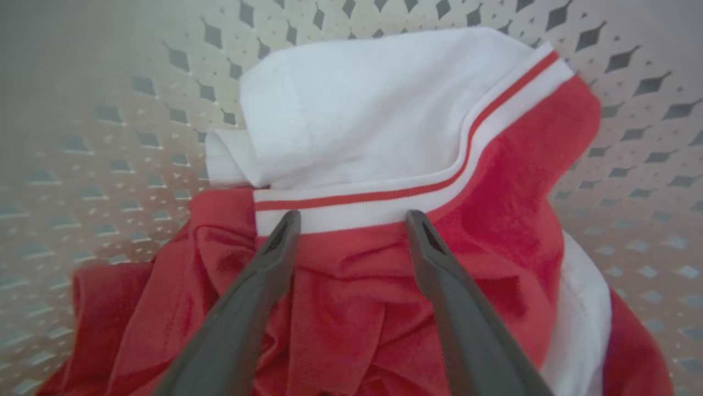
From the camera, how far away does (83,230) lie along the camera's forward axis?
0.087 meters

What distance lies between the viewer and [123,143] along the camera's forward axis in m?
0.080

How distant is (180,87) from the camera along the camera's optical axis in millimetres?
82

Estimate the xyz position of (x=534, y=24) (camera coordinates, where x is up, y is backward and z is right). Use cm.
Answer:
(6.8, -9.2, 6.5)

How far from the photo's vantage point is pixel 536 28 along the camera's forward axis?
0.306ft

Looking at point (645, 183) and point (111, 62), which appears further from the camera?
point (645, 183)

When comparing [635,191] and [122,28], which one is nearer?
[122,28]

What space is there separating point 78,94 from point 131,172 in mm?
31

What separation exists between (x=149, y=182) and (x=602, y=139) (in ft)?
0.590

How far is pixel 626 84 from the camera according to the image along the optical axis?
88 mm

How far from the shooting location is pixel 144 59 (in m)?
0.069

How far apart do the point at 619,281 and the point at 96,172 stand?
0.723 feet

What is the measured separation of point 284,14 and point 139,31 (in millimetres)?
44

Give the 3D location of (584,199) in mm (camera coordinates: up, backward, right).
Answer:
(6, -123, 110)

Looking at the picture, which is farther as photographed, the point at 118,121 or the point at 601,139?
the point at 601,139

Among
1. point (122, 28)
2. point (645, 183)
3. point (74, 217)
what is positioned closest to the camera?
point (122, 28)

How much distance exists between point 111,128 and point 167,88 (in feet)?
0.067

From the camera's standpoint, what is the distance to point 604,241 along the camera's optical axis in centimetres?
12.6

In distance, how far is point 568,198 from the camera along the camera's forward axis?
0.127m

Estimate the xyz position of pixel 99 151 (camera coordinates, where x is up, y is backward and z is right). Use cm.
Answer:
(1.8, -7.6, -7.7)

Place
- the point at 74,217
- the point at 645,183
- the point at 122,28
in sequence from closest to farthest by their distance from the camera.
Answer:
the point at 122,28 → the point at 74,217 → the point at 645,183

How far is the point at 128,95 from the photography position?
0.073 metres

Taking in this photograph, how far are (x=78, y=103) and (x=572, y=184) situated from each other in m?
0.186
